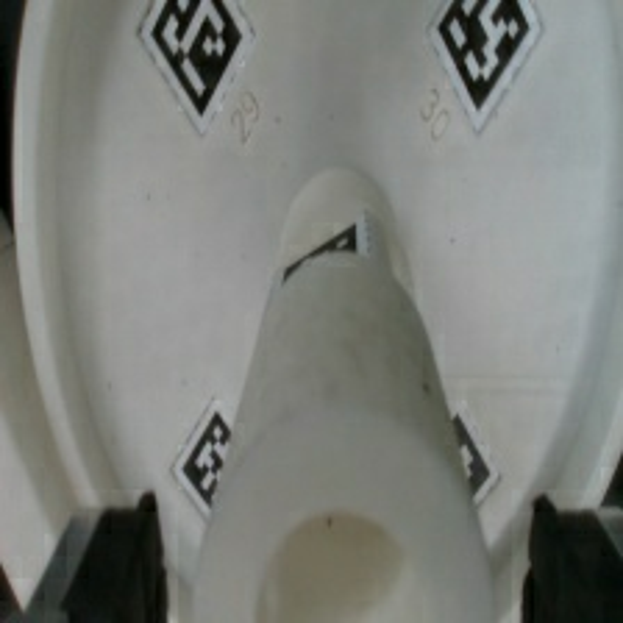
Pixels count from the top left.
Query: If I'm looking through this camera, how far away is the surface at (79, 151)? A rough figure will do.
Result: approximately 140 mm
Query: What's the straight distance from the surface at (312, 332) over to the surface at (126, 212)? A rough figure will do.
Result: approximately 100 mm
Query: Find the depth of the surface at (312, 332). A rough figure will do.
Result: approximately 70 mm
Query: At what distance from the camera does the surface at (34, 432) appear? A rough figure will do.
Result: approximately 147 mm
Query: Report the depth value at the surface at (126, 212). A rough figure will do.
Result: approximately 146 mm
